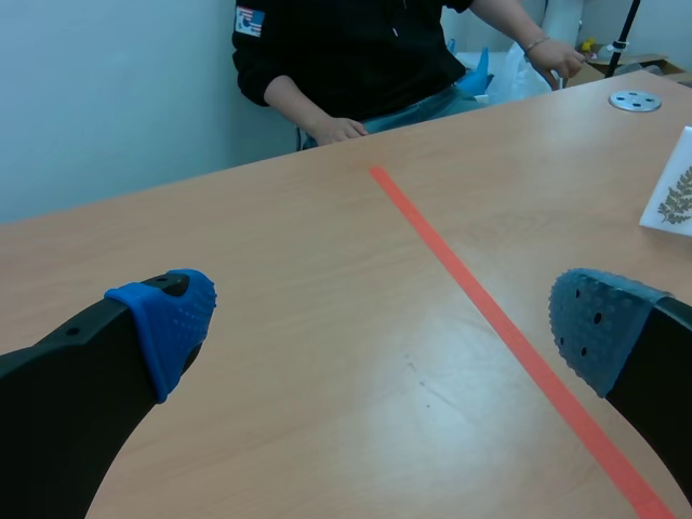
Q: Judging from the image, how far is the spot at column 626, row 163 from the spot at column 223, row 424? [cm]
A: 60.7cm
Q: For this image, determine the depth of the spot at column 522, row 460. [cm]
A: 31.2cm
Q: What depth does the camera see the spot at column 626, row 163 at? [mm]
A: 583mm
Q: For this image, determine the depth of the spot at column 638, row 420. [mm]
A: 86mm
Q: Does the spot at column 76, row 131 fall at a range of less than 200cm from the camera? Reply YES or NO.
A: YES
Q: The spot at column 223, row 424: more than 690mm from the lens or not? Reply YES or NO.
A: NO
